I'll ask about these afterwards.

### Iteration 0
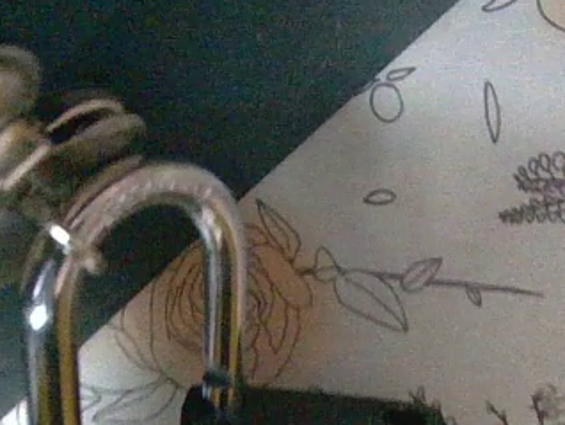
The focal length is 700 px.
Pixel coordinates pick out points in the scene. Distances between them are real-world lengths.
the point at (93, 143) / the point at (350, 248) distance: 4 centimeters
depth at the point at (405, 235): 10 centimeters

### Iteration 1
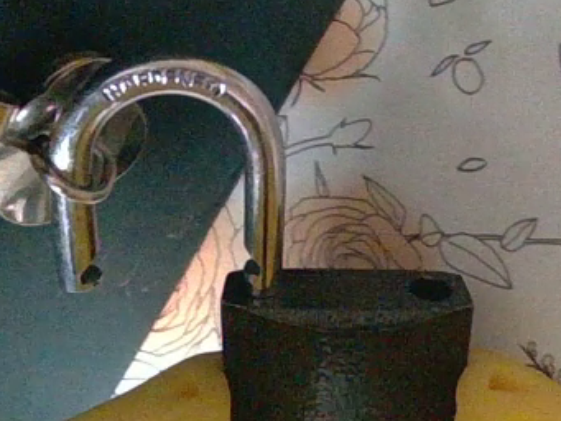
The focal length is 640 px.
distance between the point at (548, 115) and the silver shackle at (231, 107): 5 centimeters
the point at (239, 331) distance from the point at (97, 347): 4 centimeters
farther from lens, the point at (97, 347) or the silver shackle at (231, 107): The point at (97, 347)

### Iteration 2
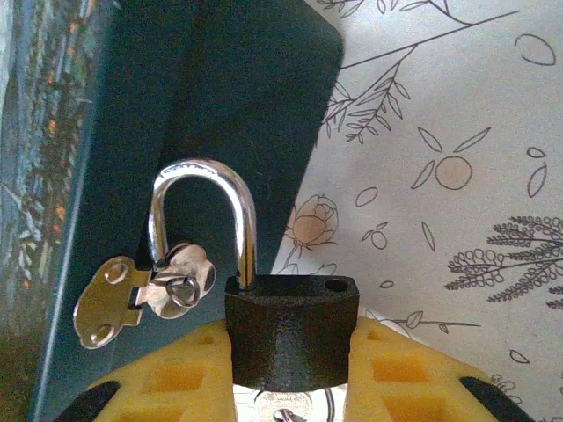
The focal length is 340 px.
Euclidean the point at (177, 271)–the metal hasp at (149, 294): 1 centimeter

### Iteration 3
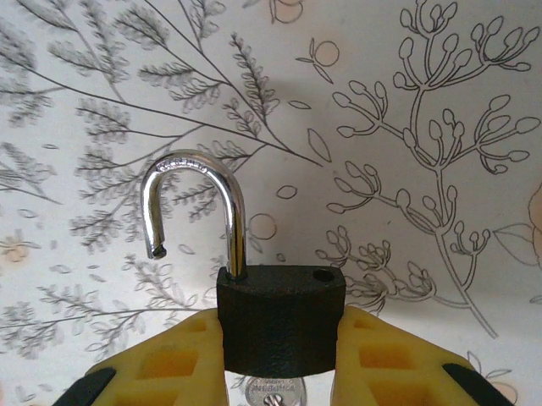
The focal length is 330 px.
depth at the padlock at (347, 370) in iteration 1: 8 centimeters
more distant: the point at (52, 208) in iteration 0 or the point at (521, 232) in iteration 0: The point at (521, 232) in iteration 0
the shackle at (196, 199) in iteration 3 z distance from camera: 11 centimeters
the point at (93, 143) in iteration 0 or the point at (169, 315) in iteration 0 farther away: The point at (169, 315) in iteration 0
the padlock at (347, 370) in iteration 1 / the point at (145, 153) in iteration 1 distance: 4 centimeters
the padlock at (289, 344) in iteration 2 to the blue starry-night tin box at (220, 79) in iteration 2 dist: 7 centimeters
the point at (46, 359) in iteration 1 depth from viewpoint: 11 centimeters
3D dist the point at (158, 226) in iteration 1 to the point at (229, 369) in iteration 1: 3 centimeters
